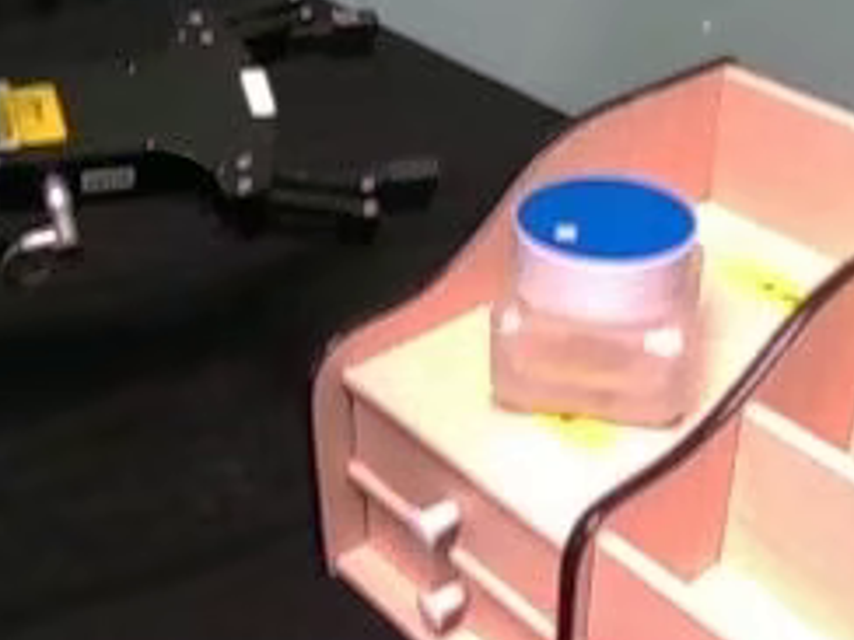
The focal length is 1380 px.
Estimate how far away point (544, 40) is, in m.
0.776
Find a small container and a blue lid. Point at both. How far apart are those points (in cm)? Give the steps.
Small container: pixel (596, 330), depth ≈ 38.9 cm
Blue lid: pixel (603, 218), depth ≈ 39.8 cm
Offset in the image plane ≈ 3.3 cm
Depth offset = 39.8 − 38.9 = 0.9 cm
Distance = √(offset in the image plane² + depth offset²) = √(3.3² + 0.9²) = 3.4 cm
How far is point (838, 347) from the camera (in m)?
0.401
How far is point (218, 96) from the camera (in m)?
0.473
